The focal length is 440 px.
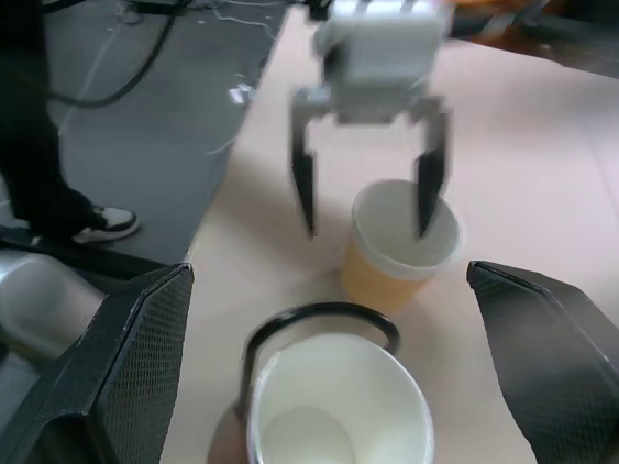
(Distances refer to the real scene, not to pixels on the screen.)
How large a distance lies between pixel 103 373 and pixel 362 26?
17.8 cm

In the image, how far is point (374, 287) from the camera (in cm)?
29.6

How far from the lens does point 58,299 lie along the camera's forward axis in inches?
15.38

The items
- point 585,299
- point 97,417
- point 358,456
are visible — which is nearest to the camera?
point 97,417

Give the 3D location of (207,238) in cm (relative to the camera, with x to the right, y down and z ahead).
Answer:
(-8.3, 0.5, 34.7)

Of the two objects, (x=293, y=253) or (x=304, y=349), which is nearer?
(x=304, y=349)

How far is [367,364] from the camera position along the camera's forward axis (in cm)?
21.7

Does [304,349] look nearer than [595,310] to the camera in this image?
No

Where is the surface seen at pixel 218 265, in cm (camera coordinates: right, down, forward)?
(-7.1, 2.6, 33.3)

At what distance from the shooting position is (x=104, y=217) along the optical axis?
124.0 cm

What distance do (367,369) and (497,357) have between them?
0.138 m

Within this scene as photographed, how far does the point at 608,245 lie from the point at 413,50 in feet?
1.131

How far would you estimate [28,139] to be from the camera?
877 millimetres

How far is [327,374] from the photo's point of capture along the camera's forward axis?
9.22 inches

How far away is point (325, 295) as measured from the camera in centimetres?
33.4

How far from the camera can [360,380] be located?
0.229 m

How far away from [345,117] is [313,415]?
178mm

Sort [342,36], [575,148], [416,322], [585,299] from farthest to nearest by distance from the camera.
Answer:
1. [575,148]
2. [416,322]
3. [342,36]
4. [585,299]

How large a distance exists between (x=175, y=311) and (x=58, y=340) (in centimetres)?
37.4

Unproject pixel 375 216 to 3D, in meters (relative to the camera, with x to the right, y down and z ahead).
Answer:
(0.046, -0.011, 0.307)

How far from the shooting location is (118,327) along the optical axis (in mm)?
67

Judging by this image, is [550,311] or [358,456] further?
[358,456]

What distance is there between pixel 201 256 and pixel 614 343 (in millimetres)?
299
